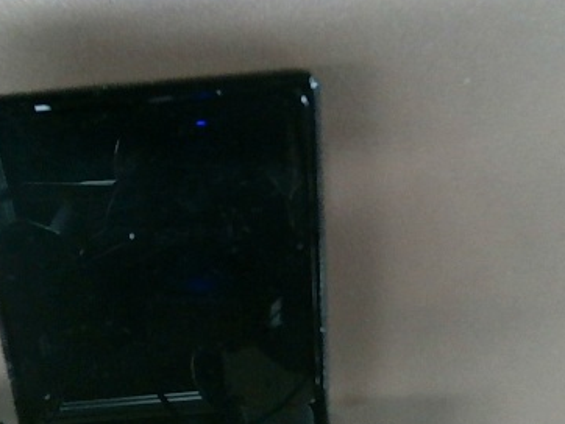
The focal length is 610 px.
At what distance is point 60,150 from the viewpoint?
0.11 meters

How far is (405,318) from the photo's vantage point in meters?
0.15

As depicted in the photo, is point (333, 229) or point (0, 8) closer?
point (0, 8)

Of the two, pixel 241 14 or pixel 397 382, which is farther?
pixel 397 382

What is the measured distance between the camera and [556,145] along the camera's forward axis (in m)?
0.14

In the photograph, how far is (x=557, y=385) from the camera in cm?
16.1

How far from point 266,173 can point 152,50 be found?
3.5 centimetres

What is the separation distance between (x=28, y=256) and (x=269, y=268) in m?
0.05

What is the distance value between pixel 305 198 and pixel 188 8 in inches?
1.78

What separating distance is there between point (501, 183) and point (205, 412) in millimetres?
84

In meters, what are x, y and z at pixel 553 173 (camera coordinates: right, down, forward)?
(0.061, -0.009, 0.142)

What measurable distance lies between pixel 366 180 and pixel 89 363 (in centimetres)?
7.2

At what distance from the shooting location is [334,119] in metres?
0.13

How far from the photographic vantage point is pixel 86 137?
110 millimetres

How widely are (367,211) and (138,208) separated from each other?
53 mm

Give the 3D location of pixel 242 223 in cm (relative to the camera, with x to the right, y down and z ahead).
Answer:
(-0.8, 0.2, 11.9)

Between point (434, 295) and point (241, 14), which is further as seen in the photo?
point (434, 295)

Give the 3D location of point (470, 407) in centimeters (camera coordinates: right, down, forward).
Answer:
(4.8, 5.1, 16.0)

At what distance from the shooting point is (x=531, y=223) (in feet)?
0.47

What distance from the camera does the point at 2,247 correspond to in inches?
4.51

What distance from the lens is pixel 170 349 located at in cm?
12.5
